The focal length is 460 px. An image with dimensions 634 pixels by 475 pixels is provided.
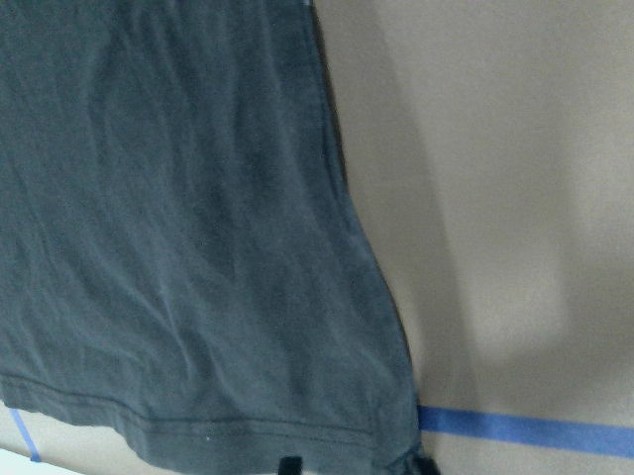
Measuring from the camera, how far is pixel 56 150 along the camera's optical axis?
185mm

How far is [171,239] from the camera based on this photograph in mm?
171

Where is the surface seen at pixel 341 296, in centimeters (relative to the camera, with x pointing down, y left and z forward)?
(1.9, -0.7, 14.4)

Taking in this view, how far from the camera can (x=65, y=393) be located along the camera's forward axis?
0.25m

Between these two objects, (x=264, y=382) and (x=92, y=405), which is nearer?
(x=264, y=382)

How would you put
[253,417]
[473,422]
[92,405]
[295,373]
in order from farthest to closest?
[92,405], [253,417], [295,373], [473,422]

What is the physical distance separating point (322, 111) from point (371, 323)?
6.5 cm

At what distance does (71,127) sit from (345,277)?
12.2 centimetres

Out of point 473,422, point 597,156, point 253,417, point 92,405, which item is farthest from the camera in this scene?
point 92,405

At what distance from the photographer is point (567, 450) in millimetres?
132

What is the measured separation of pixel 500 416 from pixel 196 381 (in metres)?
0.12

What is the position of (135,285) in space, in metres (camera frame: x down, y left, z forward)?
(0.021, 0.076, 0.191)

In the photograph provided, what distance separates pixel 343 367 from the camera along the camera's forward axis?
15.5cm

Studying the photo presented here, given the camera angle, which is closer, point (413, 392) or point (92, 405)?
point (413, 392)

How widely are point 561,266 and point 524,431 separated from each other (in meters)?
0.05

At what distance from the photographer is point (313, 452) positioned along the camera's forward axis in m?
0.18

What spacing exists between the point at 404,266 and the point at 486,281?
23 mm

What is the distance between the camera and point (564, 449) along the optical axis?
132 mm

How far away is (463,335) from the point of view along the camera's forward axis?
13.3 cm

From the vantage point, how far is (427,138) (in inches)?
4.67

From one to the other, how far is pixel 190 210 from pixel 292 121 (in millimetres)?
55

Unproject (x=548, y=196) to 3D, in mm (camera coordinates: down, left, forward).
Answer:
(-10, -56, 111)

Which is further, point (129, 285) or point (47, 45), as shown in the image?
point (129, 285)
